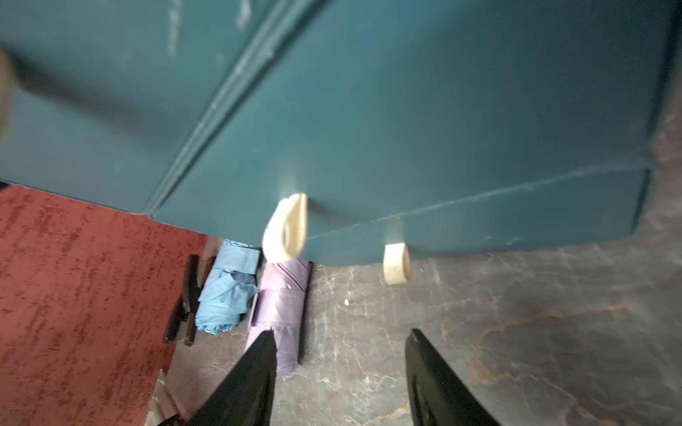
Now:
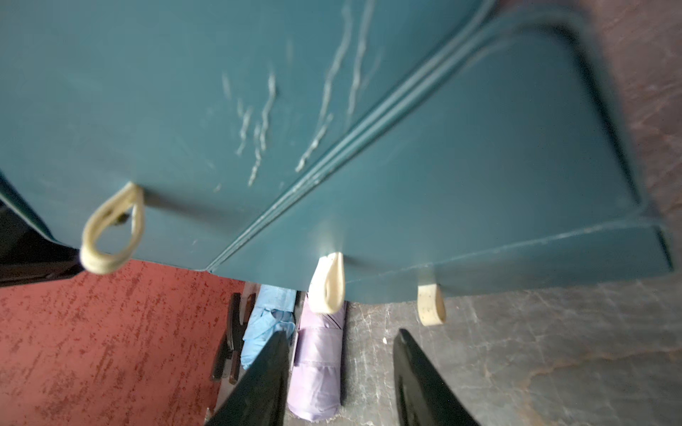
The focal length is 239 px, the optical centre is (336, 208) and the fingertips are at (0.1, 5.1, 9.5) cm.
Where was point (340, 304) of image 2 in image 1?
[300, 255]
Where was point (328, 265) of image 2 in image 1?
[289, 206]
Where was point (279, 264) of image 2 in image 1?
[233, 208]
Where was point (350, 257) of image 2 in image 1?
[315, 201]
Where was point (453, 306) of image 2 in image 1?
[417, 269]
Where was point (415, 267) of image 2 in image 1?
[385, 220]
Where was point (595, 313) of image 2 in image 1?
[552, 275]
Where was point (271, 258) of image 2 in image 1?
[223, 198]
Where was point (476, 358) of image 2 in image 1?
[434, 317]
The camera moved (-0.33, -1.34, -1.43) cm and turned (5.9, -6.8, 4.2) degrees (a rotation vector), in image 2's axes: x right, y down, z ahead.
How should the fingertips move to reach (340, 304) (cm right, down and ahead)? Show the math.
Same point in image 1: (300, 255)
Lens distortion: small, but non-square pixels can throw off triangulation
Depth by eye ≈ 9.8 cm
Right of the camera ≈ 0.2 cm
Down from the camera ≈ 3.7 cm
Offset = (right, down, depth) − fingertips = (0.2, 3.7, 9.8) − (0.1, 5.1, 9.5) = (0.1, -1.4, 0.3) cm
If I closed now, would that point be between the fingertips? maybe
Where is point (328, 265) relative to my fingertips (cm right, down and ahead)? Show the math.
Same point in image 1: (289, 206)
Lens distortion: small, but non-square pixels can throw off triangulation
Depth by eye ≈ 10.3 cm
Right of the camera ≈ -0.4 cm
Down from the camera ≈ 2.3 cm
Offset = (right, down, depth) − fingertips = (-0.4, 2.3, 10.3) − (0.1, 5.1, 9.5) = (-0.5, -2.8, 0.8) cm
If I closed now, would that point be between the fingertips? no
